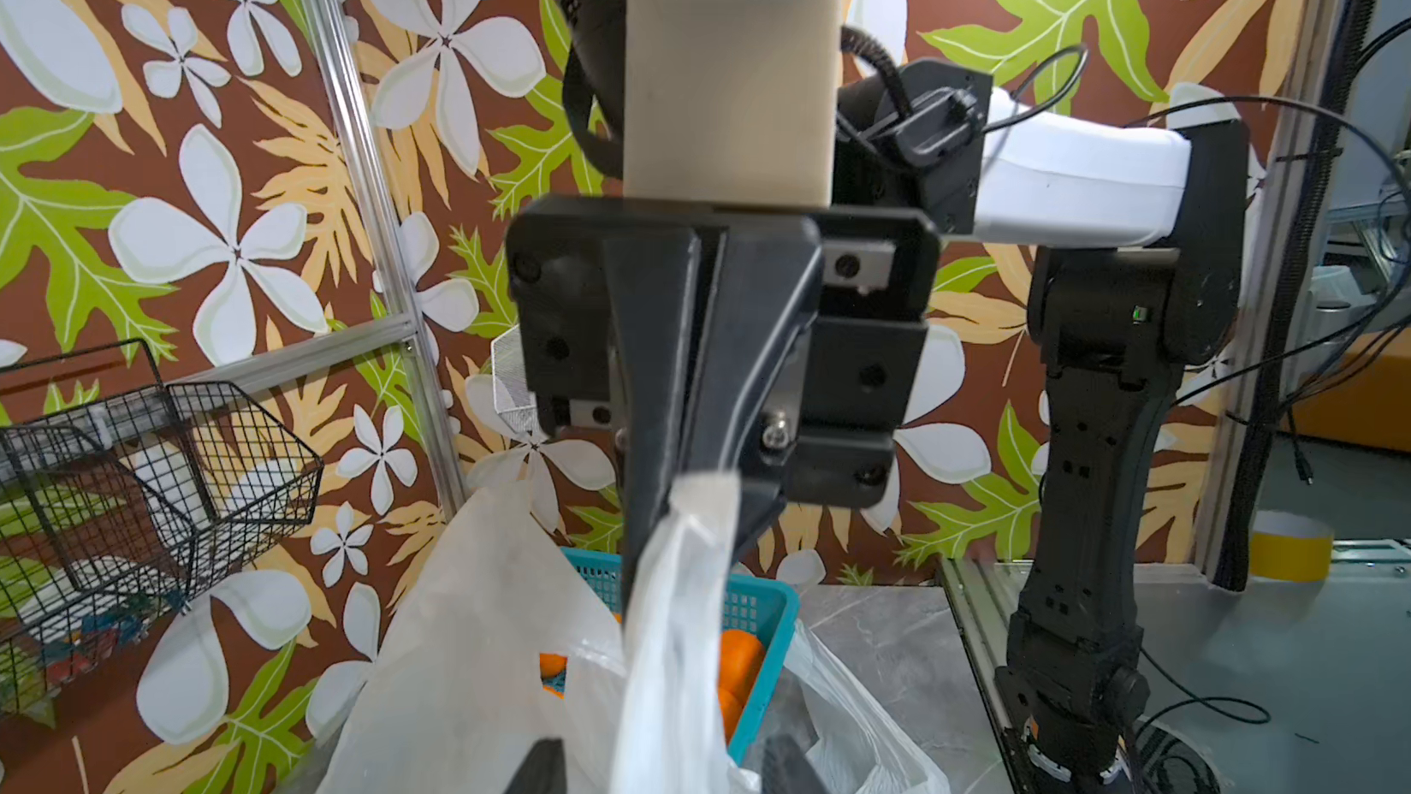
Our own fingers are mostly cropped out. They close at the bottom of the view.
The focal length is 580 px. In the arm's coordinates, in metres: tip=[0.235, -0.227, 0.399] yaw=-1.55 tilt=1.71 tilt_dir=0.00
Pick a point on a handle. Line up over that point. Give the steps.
Handle: at (668, 650)
Where the gripper would land: (660, 772)
Offset right in the picture ≈ 0.006 m
Offset up in the picture ≈ -0.010 m (measured in the arm's xy plane; from this camera angle, the point appears above the landing spot)
Picture right, in the arm's axes = (cos(yaw), sin(yaw)) = (cos(-1.55), sin(-1.55)) = (0.021, -1.000)
Picture up, in the arm's axes = (-sin(yaw), cos(yaw)) = (1.000, 0.021)
Move = offset right × picture right + offset up × picture up = 0.006 × (0.021, -1.000) + (-0.010) × (1.000, 0.021) = (-0.010, -0.006) m
Goal = tip + move = (0.235, -0.227) + (-0.010, -0.006) = (0.225, -0.233) m
Length of the move = √((-0.010)² + (-0.006)²) = 0.012 m
Lined up to begin with (within 0.02 m)? 0.012 < 0.02, so yes
